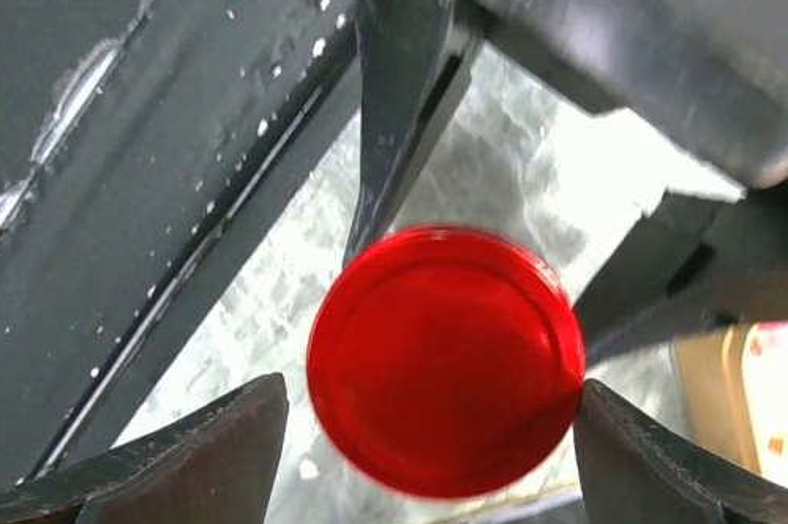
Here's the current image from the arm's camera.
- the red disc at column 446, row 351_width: 0.061 metres
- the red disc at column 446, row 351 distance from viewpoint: 0.136 metres
